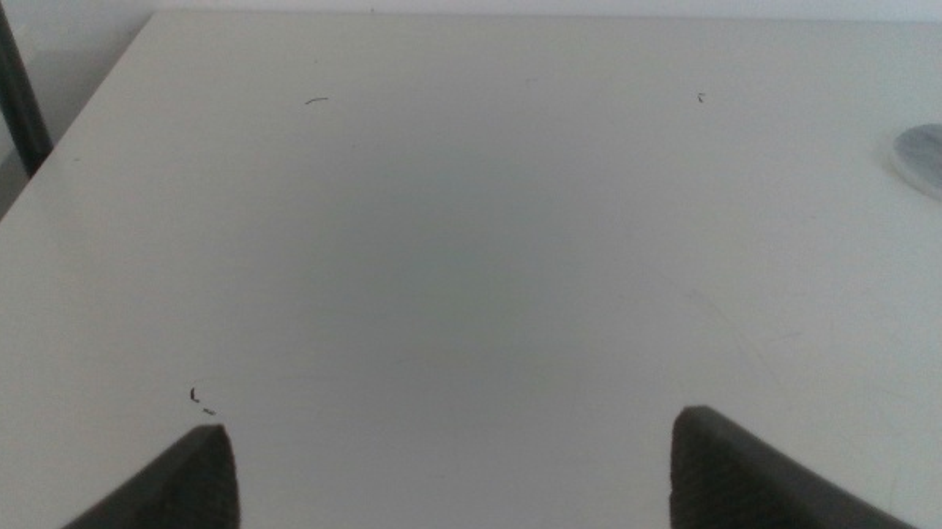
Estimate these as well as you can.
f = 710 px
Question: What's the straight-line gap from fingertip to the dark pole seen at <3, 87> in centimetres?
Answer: Approx. 37.1 cm.

